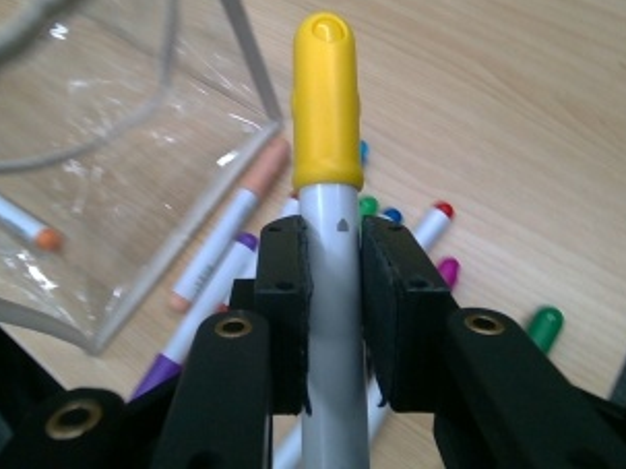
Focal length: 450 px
Tell me: right or left, which way does the orange marker located at (x=27, y=226) have to move to be centred across the width of the photo? Right.
Getting the orange marker located at (x=27, y=226) to the yellow-capped marker located at (x=325, y=102) means moving it which way on screen, right or left? Right.
If the orange marker located at (x=27, y=226) had to go to where the green marker located at (x=544, y=329) is, what would the move be in the camera's left/right, up/down and forward/back directions? (Unit: mm) Right: 317 millimetres / down: 57 millimetres / back: 47 millimetres.
